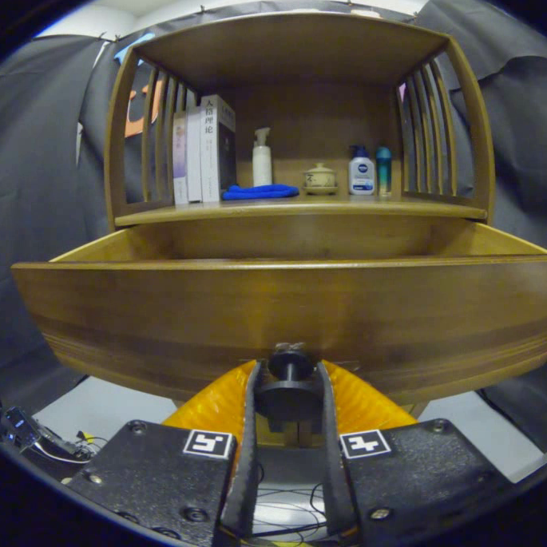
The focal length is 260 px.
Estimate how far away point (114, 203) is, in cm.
29.2
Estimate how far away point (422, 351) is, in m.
0.142
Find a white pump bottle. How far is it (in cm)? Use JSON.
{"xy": [263, 156], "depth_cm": 54.4}
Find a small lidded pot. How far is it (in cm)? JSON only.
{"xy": [319, 179], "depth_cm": 52.9}
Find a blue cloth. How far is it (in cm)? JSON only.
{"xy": [259, 191], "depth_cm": 48.4}
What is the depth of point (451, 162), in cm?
34.1
